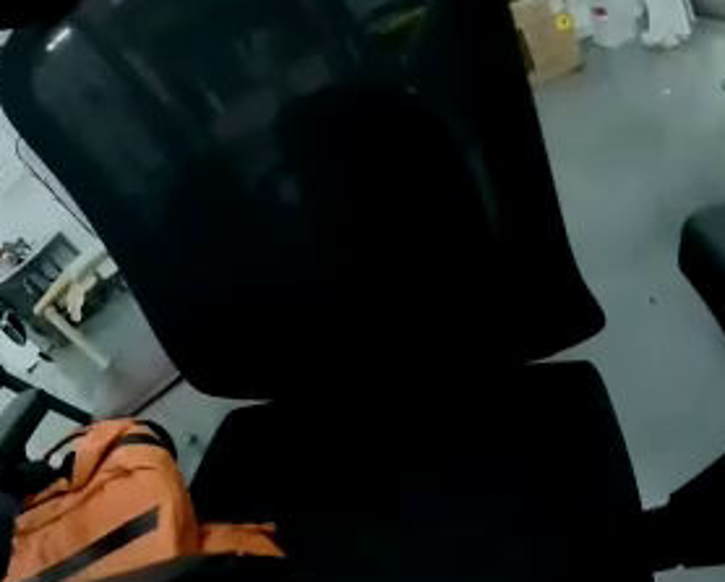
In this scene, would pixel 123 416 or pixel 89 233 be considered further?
pixel 89 233

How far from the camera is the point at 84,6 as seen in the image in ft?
0.940

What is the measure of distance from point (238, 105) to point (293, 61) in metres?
0.060

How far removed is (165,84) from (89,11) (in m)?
0.119

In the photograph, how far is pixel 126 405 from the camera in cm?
73.3

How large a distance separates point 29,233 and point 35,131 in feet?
11.091

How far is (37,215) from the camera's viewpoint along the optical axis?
2578mm

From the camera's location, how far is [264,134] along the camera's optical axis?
0.327 metres

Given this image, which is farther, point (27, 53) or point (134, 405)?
point (134, 405)

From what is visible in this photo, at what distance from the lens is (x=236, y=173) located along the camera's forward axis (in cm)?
34.5

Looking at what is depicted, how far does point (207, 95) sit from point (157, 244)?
0.535 feet

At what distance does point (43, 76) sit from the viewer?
12.24 inches

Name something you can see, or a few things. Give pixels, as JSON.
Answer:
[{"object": "bag", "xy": [103, 523]}, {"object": "mesh backrest", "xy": [285, 66]}]

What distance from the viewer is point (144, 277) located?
402mm

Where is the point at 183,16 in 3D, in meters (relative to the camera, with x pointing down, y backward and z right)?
(-0.245, -0.291, -0.136)

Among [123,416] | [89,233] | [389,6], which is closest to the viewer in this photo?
[389,6]

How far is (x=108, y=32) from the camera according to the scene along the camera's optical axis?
0.297 metres

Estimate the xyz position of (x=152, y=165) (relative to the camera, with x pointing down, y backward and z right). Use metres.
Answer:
(-0.132, -0.350, -0.199)
